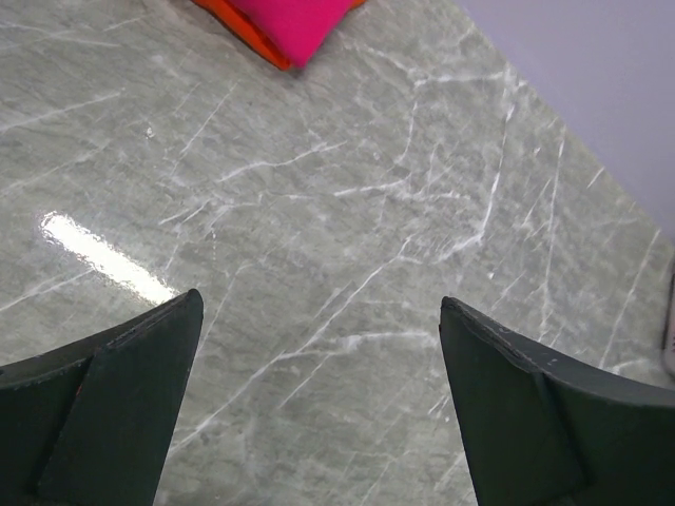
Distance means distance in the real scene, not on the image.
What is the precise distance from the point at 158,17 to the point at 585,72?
0.499 m

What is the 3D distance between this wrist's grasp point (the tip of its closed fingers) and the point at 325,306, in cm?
19.6

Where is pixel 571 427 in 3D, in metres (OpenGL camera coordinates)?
(0.038, -0.028, -0.066)

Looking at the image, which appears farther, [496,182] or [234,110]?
[496,182]

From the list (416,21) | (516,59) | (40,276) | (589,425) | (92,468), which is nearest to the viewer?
(589,425)

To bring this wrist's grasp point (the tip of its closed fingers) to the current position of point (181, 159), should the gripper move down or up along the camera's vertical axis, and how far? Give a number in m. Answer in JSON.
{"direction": "up", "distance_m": 0.091}

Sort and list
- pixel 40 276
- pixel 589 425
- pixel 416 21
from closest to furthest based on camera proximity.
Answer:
pixel 589 425 < pixel 40 276 < pixel 416 21

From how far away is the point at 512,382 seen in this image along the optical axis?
0.088m

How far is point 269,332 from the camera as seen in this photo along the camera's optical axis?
317 mm

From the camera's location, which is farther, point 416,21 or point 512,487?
point 416,21

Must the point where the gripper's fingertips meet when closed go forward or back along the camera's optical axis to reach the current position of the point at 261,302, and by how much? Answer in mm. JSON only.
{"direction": "forward", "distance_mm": 170}

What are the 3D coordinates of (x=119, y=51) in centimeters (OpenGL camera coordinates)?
(-16.4, 15.5, -30.9)

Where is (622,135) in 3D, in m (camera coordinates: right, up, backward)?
(0.392, 0.164, -0.558)

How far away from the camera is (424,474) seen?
1.161 feet

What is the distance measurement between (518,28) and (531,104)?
0.095 m

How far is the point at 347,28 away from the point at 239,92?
0.151m

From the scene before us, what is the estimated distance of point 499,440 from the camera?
9.5 centimetres

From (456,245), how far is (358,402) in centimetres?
19.1

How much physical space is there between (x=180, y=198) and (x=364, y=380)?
206 mm

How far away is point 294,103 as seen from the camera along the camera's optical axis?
1.220 feet

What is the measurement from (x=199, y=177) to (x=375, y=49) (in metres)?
0.246

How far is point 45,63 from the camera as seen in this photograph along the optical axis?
28.4cm

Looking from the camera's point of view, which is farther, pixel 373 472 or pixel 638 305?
pixel 638 305

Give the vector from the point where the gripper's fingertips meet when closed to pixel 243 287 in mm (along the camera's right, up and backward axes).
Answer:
(-65, -6, -166)

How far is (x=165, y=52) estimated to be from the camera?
0.325 m

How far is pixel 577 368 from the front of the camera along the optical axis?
84mm

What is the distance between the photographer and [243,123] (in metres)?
0.344
